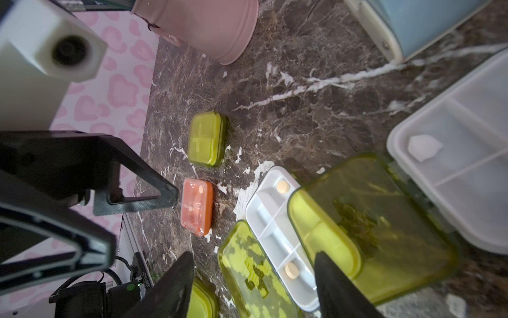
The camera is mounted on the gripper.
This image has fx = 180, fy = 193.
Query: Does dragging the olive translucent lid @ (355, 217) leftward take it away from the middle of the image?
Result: No
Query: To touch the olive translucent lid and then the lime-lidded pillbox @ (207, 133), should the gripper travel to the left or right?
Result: Left
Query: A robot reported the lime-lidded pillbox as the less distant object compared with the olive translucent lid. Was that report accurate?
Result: No
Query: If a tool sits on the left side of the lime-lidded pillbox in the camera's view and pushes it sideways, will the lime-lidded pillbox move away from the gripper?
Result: No
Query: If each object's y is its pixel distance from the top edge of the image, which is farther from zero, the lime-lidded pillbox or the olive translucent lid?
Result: The olive translucent lid
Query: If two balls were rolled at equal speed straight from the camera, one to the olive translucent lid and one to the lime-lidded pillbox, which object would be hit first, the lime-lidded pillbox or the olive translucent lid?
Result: The olive translucent lid
